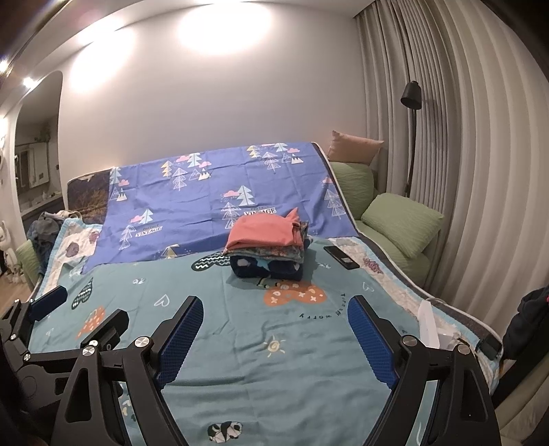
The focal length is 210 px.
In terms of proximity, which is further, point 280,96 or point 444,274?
point 280,96

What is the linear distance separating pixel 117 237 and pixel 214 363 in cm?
101.1

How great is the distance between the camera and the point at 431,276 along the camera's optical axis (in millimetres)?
1046

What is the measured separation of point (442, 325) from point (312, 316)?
0.406 metres

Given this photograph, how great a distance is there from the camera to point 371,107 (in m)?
1.343

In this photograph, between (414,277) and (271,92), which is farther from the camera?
(271,92)

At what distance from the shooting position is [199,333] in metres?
0.375

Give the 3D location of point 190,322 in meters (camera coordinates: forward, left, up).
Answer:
(0.097, 0.044, -0.042)

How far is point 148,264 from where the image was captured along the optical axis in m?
0.644

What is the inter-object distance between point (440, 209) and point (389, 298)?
781 mm

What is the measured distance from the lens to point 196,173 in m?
1.208

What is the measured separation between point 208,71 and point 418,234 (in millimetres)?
1694

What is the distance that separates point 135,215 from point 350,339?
4.075 ft

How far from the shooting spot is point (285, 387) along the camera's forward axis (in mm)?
274

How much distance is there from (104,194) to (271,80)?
1.420 meters

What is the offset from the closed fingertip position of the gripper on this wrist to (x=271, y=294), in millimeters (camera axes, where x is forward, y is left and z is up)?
(373, 12, -92)

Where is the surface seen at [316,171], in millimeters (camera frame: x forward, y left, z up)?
(1297, -263, 454)

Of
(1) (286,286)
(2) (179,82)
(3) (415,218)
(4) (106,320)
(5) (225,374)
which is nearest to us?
(4) (106,320)

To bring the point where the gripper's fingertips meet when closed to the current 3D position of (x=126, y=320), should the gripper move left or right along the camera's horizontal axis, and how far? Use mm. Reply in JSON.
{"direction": "left", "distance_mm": 119}

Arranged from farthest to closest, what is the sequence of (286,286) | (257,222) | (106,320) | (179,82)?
(179,82) > (257,222) > (286,286) > (106,320)

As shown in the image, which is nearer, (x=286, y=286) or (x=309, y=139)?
(x=286, y=286)

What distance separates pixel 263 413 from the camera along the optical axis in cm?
23.1

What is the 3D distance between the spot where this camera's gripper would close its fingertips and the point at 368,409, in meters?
0.275

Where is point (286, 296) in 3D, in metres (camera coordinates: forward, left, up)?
(0.497, -0.025, -0.133)

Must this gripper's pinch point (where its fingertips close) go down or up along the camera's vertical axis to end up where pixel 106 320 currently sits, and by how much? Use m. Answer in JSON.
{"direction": "down", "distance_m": 0.021}

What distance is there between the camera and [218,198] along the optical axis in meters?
1.110

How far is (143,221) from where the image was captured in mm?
1016
